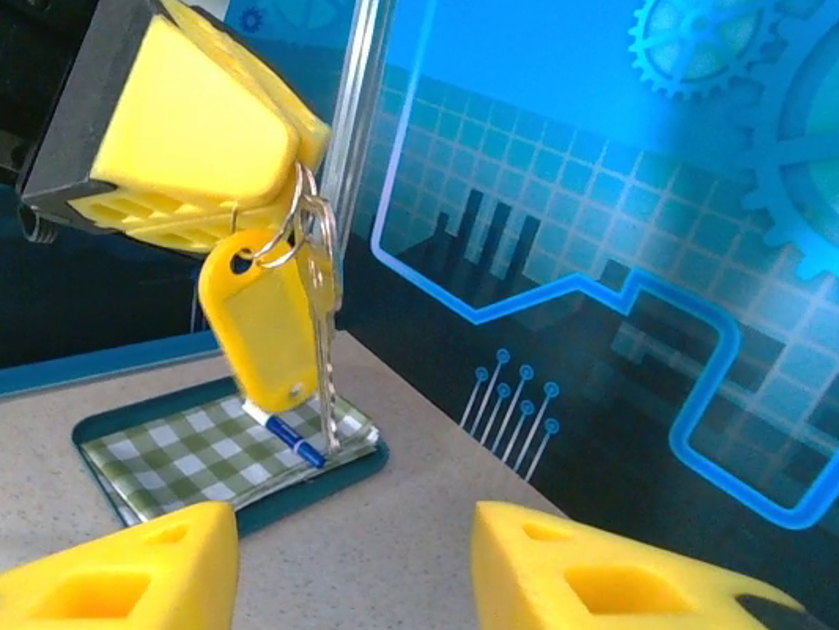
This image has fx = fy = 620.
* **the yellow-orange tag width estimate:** 2 centimetres
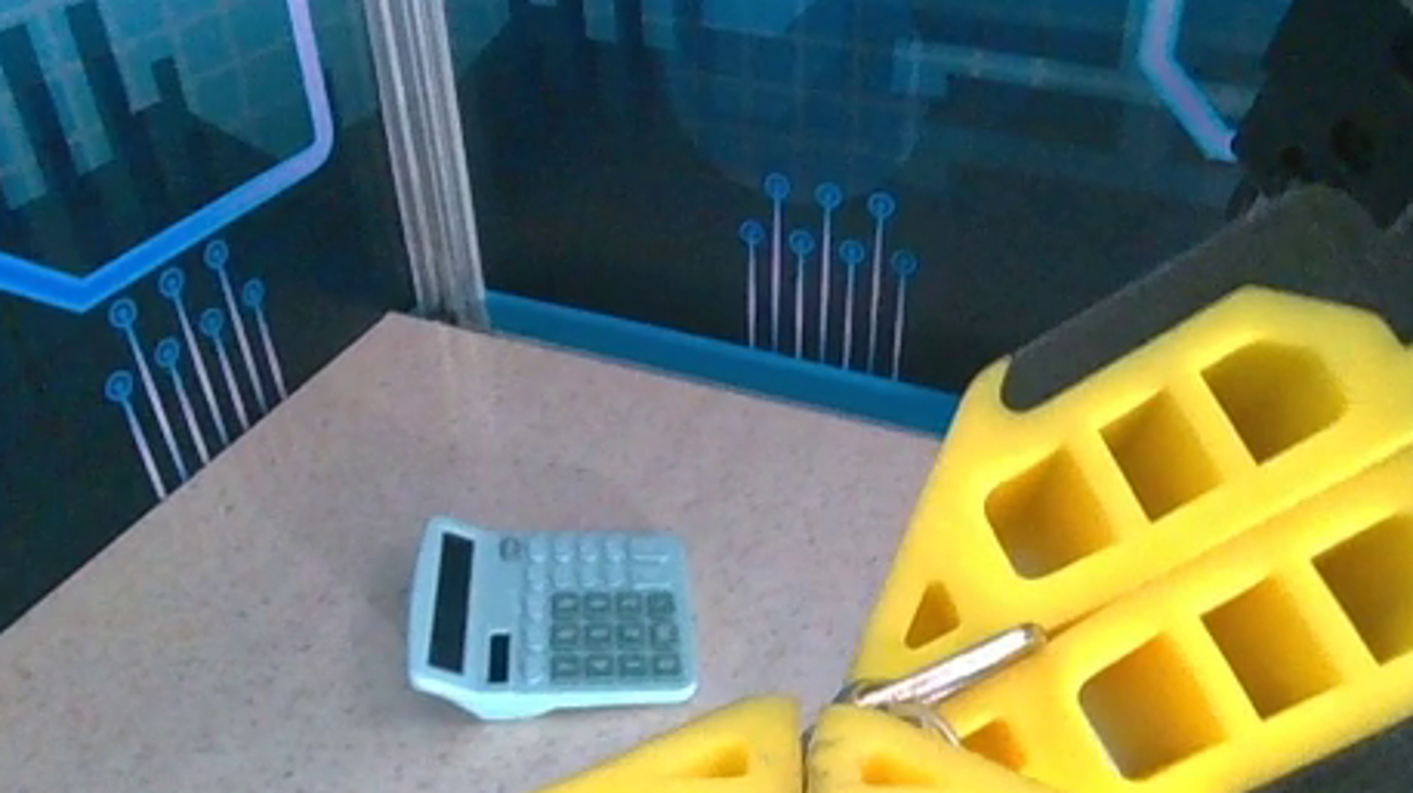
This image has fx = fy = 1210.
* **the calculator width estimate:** 14 centimetres
